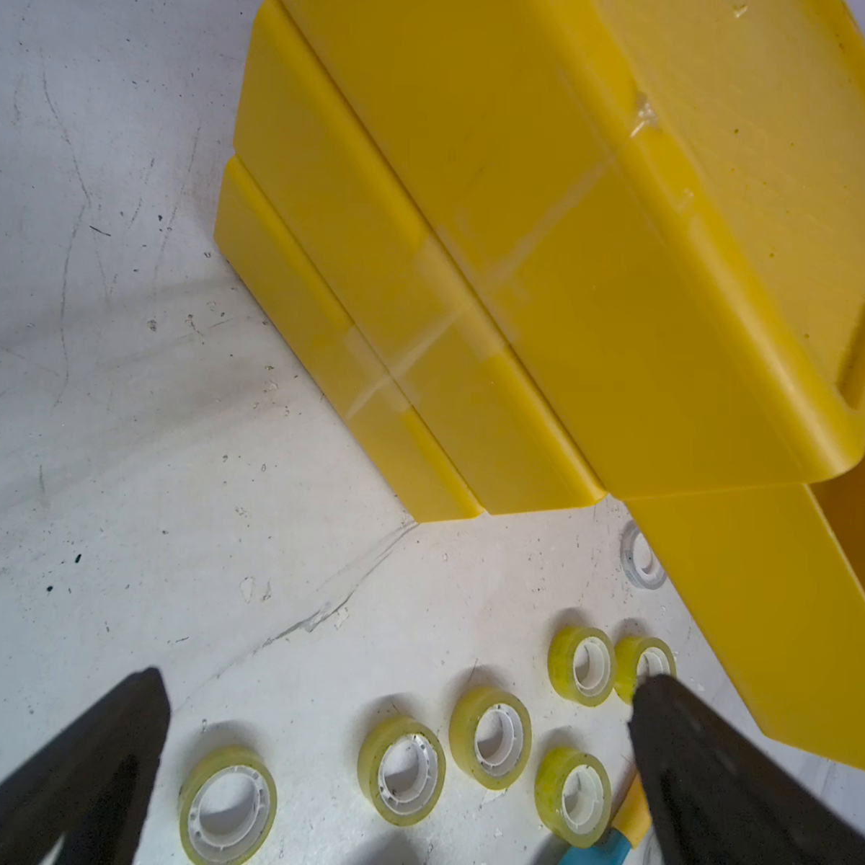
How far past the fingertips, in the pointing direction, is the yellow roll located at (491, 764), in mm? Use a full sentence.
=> In the pointing direction, the distance still to close between the jaws and the yellow roll located at (491, 764) is 110 millimetres.
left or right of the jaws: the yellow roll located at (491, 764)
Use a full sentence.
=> To center on the yellow roll located at (491, 764), the arm must translate right.
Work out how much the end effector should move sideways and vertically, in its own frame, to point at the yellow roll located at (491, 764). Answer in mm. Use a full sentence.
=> The alignment correction needed for the yellow roll located at (491, 764) in gripper coordinates is 51 millimetres right and 210 millimetres down.
